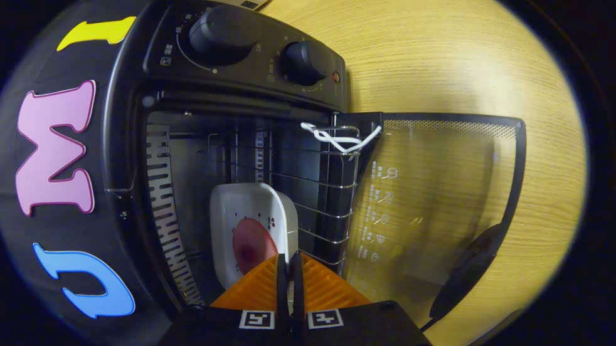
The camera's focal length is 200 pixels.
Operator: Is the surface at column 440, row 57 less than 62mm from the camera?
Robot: No.
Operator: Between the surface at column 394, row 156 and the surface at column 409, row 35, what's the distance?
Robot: 152mm.
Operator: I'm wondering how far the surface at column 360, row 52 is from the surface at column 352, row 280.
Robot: 279mm.
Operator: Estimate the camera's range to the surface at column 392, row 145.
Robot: 163mm.
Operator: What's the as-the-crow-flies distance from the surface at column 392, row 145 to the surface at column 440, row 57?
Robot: 115mm.
